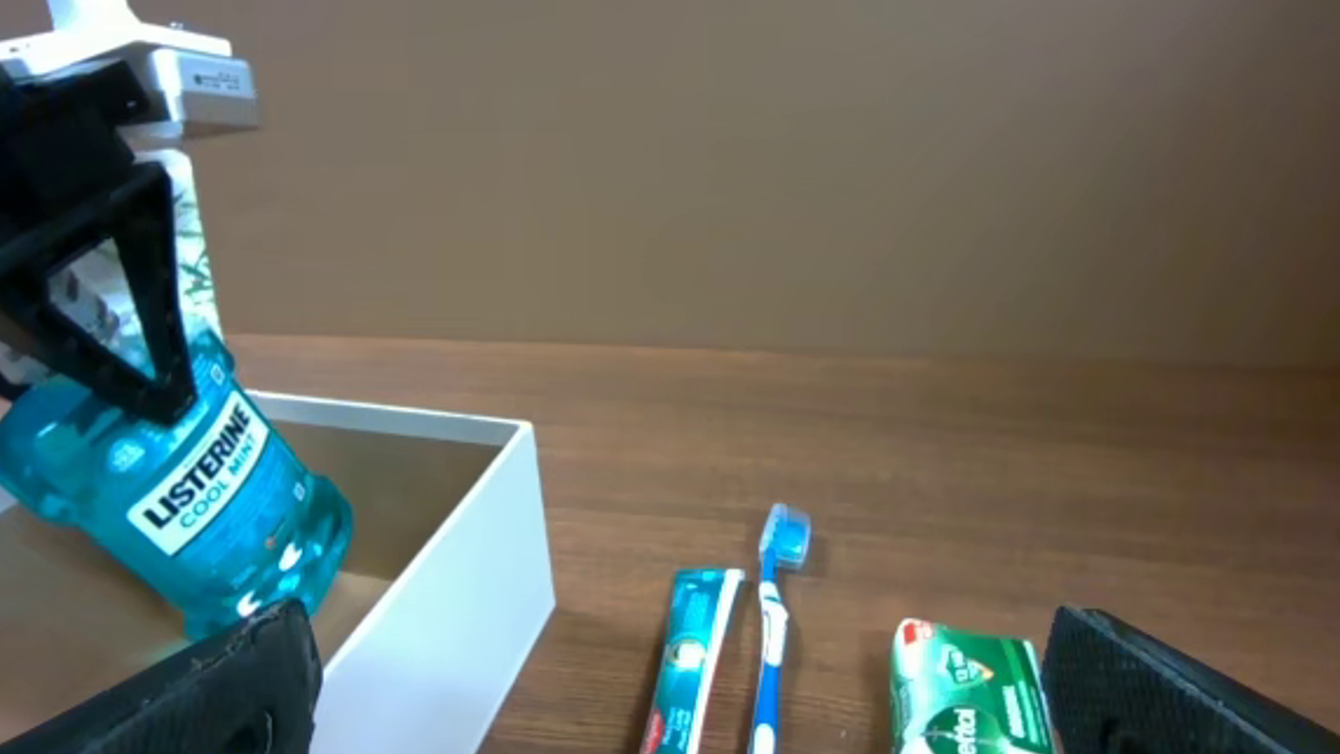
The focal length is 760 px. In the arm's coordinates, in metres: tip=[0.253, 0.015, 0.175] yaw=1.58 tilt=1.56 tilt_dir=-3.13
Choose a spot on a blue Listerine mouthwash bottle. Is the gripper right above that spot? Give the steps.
Blue Listerine mouthwash bottle: pixel (181, 492)
Where the gripper would land: below the image
Error right in the image: about -0.170 m
Error up in the image: about 0.131 m
Image right, in the arm's axes = (cos(yaw), sin(yaw)) = (cos(1.58), sin(1.58)) = (-0.009, 1.000)
Image up, in the arm's axes = (-sin(yaw), cos(yaw)) = (-1.000, -0.009)
Move = error right * image right + error up * image up = -0.170 * (-0.009, 1.000) + 0.131 * (-1.000, -0.009) = (-0.129, -0.171) m
Target = tip + move = (0.253, 0.015) + (-0.129, -0.171) = (0.124, -0.156) m
Distance to move = sqrt((-0.129)^2 + (-0.171)^2) = 0.214 m
Lined up (within 0.02 m)? 0.214 >= 0.02, so no
